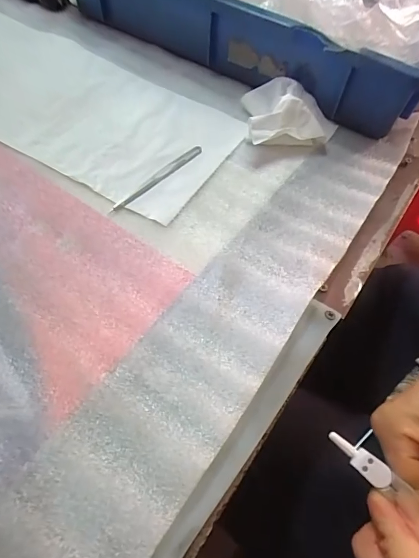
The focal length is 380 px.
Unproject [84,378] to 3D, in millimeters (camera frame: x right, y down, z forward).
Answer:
(-75, 60, 231)

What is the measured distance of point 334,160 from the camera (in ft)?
1.169

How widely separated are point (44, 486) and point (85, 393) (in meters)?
0.050

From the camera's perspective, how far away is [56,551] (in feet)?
0.602

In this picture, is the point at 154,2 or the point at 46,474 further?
the point at 154,2

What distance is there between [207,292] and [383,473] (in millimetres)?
159

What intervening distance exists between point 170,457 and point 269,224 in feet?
0.611

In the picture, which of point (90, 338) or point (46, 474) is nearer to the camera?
point (46, 474)

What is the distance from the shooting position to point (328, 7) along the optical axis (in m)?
0.313

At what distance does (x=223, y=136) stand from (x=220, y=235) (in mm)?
124

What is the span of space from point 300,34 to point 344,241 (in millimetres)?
195

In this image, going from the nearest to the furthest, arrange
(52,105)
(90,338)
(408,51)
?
(90,338), (408,51), (52,105)

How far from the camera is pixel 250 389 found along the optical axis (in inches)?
8.73

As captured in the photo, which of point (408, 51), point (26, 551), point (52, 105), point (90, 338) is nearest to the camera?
point (26, 551)

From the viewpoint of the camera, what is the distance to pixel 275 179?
33.7cm

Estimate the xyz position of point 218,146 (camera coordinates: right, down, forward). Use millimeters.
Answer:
(8, -124, 359)

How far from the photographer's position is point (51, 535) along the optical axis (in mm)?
187

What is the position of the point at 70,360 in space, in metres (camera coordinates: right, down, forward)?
(-0.087, 0.051, 0.239)

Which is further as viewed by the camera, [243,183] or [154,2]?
[154,2]

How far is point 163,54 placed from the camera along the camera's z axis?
1.468 feet

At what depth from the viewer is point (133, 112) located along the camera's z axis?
0.378 m

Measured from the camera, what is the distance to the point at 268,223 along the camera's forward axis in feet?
1.011

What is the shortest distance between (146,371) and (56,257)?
0.116 meters
